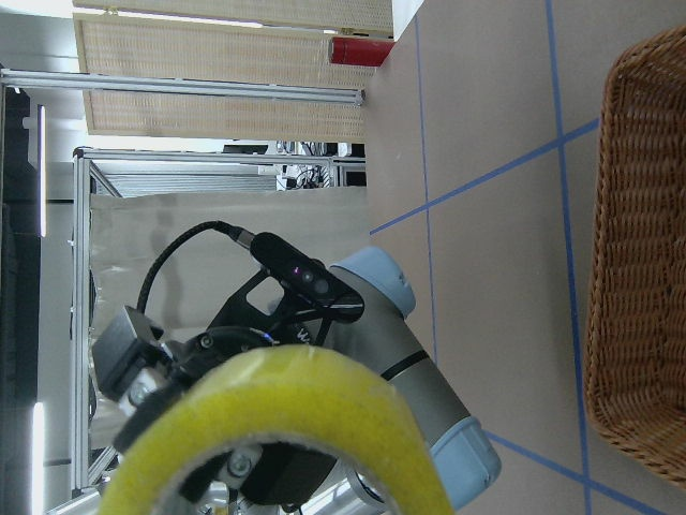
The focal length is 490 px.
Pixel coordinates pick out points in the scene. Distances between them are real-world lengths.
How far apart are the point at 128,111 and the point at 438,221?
1327 millimetres

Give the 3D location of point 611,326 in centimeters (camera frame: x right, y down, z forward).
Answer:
(25.1, 6.6, 46.2)

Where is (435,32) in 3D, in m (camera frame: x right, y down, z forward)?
(0.175, -0.422, 0.935)

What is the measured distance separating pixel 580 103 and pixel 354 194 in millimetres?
1438

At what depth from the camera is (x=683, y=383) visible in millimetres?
439

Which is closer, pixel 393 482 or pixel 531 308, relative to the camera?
pixel 393 482

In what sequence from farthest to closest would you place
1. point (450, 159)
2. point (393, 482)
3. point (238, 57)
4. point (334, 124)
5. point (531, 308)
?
1. point (334, 124)
2. point (238, 57)
3. point (450, 159)
4. point (531, 308)
5. point (393, 482)

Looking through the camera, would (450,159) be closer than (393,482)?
No

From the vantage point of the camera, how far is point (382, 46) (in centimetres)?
124.3

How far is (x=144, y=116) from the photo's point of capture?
1778mm

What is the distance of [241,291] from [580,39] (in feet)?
1.64

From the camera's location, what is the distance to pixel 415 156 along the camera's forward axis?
1052mm

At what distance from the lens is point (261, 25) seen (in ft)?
5.74

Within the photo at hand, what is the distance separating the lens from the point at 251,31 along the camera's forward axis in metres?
1.72

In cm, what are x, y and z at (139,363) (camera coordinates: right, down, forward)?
(-10.0, 5.3, 24.3)

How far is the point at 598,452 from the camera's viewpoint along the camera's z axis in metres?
0.56

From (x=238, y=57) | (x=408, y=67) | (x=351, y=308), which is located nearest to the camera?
(x=351, y=308)

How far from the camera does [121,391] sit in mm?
240

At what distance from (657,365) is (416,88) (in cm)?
74.7

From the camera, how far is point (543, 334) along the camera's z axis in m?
0.65

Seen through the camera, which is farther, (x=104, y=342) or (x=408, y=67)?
(x=408, y=67)

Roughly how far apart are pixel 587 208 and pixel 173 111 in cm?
159.2

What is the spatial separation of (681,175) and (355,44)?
958mm
